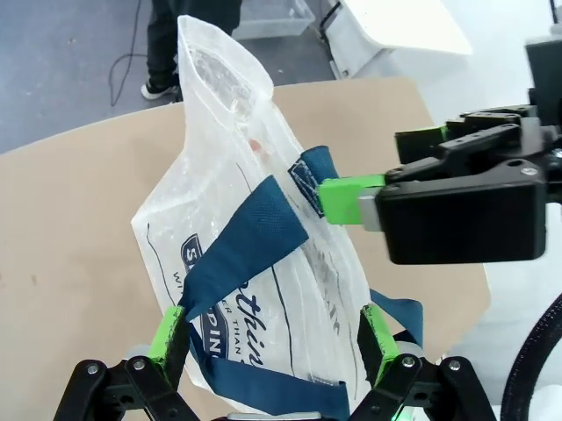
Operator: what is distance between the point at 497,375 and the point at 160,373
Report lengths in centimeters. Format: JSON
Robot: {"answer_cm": 180.3}
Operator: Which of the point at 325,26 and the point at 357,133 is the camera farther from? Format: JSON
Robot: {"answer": "point at 325,26"}
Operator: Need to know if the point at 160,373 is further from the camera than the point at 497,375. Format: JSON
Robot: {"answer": false}
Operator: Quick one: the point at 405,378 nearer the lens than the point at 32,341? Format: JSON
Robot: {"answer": true}
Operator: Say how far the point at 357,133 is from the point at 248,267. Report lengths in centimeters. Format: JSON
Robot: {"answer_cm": 47.3}
